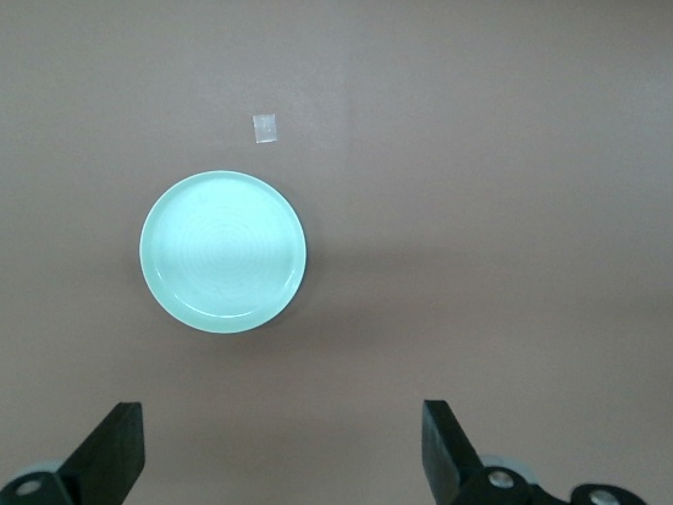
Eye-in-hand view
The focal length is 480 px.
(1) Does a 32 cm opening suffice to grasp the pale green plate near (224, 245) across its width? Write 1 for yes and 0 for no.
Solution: 1
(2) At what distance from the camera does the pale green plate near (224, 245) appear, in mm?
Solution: approx. 545 mm
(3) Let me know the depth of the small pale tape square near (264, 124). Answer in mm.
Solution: approx. 528 mm
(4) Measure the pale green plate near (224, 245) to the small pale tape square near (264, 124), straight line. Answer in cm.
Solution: approx. 14.4 cm
